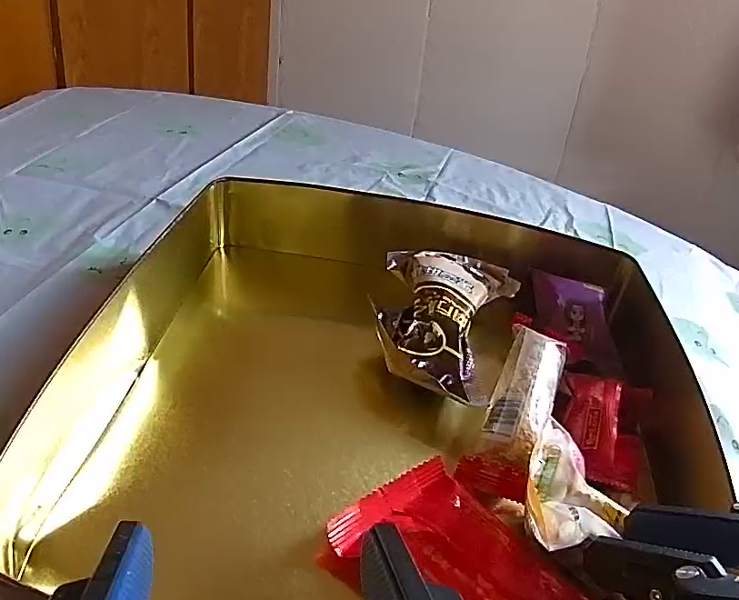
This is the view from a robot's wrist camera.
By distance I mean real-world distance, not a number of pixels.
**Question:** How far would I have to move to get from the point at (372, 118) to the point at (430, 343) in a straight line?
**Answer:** 50.9 inches

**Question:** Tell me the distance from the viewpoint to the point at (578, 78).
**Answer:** 47.9 inches

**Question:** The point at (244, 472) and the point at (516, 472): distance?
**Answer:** 4.6 inches

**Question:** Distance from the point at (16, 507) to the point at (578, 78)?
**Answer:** 54.4 inches

